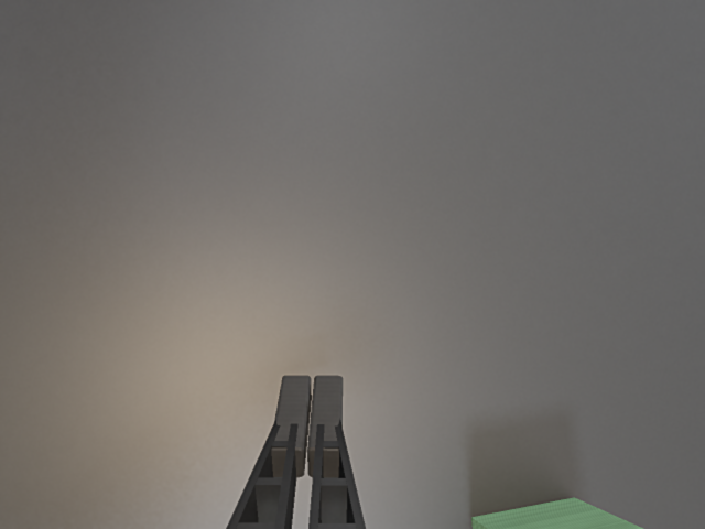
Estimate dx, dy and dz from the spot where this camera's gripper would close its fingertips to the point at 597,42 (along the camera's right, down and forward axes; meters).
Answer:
(0.119, -0.135, 0.067)

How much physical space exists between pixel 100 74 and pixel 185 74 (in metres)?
0.027

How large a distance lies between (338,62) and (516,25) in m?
0.081

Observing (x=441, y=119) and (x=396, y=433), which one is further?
(x=441, y=119)

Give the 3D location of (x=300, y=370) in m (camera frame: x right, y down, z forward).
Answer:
(-0.018, 0.036, 0.178)

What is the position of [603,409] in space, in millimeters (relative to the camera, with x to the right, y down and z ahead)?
(98, 57, 206)

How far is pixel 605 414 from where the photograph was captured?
0.206 m

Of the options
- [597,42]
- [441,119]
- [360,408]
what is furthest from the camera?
[597,42]

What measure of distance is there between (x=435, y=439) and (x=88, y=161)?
5.91 inches

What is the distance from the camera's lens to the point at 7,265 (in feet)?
0.522

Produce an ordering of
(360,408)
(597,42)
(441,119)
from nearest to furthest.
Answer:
(360,408)
(441,119)
(597,42)

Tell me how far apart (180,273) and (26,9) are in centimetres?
9.9

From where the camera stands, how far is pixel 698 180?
0.767 feet

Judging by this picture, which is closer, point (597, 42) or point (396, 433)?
point (396, 433)

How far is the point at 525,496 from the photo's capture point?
0.193 metres

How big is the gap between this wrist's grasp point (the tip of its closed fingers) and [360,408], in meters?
0.027

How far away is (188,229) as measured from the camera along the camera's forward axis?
6.86 inches

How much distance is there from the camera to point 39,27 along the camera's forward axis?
17.0 cm

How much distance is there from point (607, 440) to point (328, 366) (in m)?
0.115

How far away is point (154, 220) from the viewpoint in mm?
172

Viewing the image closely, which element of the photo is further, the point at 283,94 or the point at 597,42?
the point at 597,42

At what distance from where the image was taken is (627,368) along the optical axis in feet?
0.693

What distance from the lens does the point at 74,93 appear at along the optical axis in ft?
0.559

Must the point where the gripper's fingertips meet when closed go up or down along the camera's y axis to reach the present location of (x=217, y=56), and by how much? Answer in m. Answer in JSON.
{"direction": "up", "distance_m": 0.111}

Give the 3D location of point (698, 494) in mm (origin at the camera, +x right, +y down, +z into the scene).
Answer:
(140, 93, 212)

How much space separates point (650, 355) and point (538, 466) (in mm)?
68
